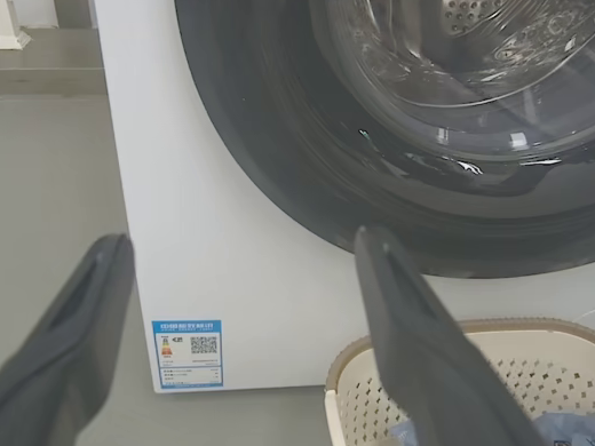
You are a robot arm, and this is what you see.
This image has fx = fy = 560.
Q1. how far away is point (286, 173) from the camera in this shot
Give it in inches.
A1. about 15.4 in

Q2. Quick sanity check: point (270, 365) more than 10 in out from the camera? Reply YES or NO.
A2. YES

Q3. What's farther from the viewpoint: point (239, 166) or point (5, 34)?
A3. point (5, 34)

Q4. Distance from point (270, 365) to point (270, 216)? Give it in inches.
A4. about 7.3 in

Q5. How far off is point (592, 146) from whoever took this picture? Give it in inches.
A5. about 17.2 in

